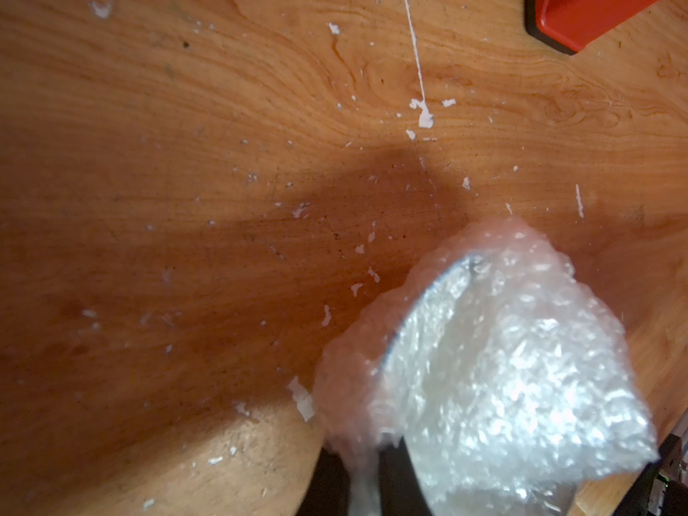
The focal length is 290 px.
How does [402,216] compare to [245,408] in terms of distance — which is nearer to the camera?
[245,408]

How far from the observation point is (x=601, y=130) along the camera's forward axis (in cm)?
24.9

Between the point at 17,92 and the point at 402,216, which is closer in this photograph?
the point at 17,92

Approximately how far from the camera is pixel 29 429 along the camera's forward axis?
0.087 metres

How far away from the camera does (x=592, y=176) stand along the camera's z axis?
0.243 meters

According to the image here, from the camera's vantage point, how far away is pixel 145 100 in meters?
0.095

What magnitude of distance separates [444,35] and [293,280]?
15.0cm

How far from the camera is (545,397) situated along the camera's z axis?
98mm

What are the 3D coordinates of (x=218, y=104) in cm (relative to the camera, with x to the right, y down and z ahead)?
(-4.5, -5.2, 10.5)

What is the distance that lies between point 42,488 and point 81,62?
116mm

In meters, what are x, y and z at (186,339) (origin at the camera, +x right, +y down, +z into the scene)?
(-0.054, 0.026, 0.104)

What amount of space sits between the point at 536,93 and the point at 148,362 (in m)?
0.267

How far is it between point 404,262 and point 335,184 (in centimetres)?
5.2

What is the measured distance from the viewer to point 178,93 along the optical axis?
9.9cm

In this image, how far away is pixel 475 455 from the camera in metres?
0.100

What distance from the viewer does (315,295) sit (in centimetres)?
12.5

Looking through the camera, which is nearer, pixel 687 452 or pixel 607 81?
pixel 607 81

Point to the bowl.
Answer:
[431, 291]
